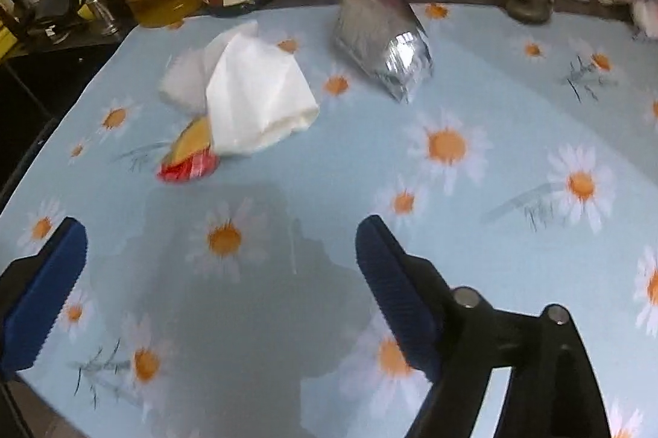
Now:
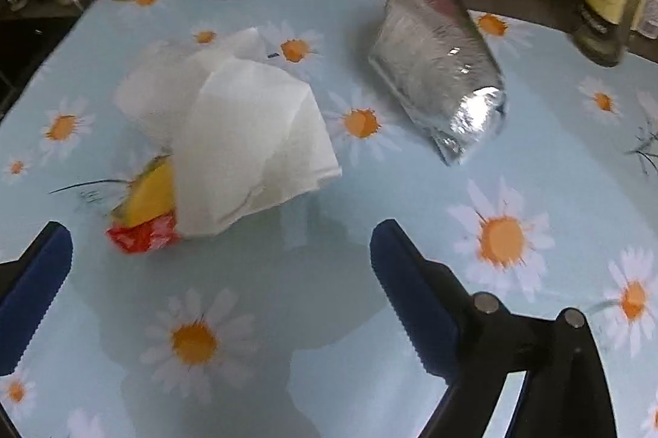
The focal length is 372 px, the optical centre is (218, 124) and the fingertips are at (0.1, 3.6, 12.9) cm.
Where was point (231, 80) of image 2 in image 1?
[241, 50]
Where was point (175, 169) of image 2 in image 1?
[208, 117]
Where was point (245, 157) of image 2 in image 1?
[254, 102]
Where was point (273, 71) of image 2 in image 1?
[269, 47]
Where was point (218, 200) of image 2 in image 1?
[237, 132]
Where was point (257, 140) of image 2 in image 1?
[261, 90]
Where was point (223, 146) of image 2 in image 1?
[238, 94]
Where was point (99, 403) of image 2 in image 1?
[149, 305]
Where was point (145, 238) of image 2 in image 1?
[186, 171]
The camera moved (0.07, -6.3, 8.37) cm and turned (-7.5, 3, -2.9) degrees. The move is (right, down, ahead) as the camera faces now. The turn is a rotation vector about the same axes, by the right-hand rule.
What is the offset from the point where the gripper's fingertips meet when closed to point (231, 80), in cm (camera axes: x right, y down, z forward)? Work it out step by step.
Same point in image 1: (241, 50)
Lens distortion: small
With the camera's turn undone = (241, 50) rotated by (7.5, -3, 2.9) degrees = (227, -1)
Parallax in y = -1 - 80 = -81 px
Pixels from centre = -1 - 124 = -125 px
Depth = (focal length * move down - pixels from centre * move ahead) / parallax = (372 * (-6.3) - (-125) * 8.37) / (-81) = (-2343.6 - (-1046.25)) / (-81) = -1297.35 / (-81) = 16.0 cm
Right of the camera = (x - centre x) * depth / focal length = (231 - 218) * 16.0 / 372 = 0.6 cm
Down from the camera = (y - centre y) * depth / focal length = (80 - 124) * 16.0 / 372 = -1.9 cm
Offset = (right, down, depth) - fingertips = (0.6, -1.9, 16.0) - (0.1, 3.6, 12.9) = (0.5, -5.5, 3.1) cm
Is that point where the fingertips would close? no
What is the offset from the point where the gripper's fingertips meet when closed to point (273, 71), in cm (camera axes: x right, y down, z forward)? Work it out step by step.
Same point in image 1: (269, 47)
Lens distortion: small
With the camera's turn undone = (269, 47) rotated by (7.5, -3, 2.9) degrees = (256, -3)
Parallax in y = -3 - 71 = -74 px
Pixels from centre = -3 - 124 = -127 px
Depth = (focal length * move down - pixels from centre * move ahead) / parallax = (372 * (-6.3) - (-127) * 8.37) / (-74) = (-2343.6 - (-1062.99)) / (-74) = -1280.61 / (-74) = 17.3 cm
Right of the camera = (x - centre x) * depth / focal length = (273 - 218) * 17.3 / 372 = 2.6 cm
Down from the camera = (y - centre y) * depth / focal length = (71 - 124) * 17.3 / 372 = -2.5 cm
Offset = (right, down, depth) - fingertips = (2.6, -2.5, 17.3) - (0.1, 3.6, 12.9) = (2.5, -6.1, 4.4) cm
Is that point where the fingertips would close? no
